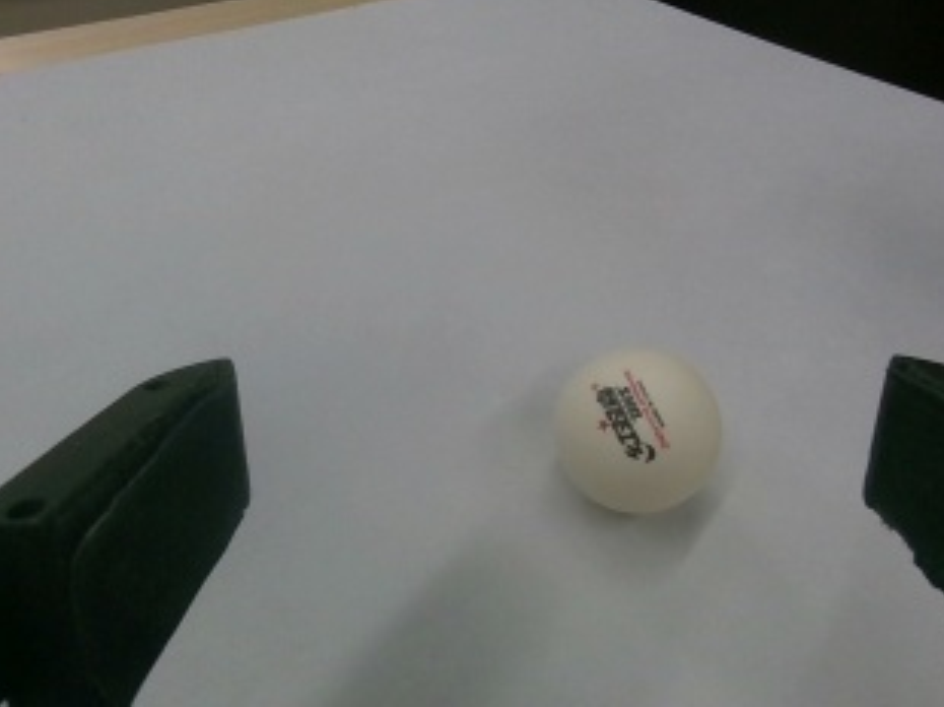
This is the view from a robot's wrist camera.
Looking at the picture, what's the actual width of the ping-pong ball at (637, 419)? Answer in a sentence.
It measures about 1.4 in.

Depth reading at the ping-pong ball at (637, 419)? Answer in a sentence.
It's 5.6 in away.

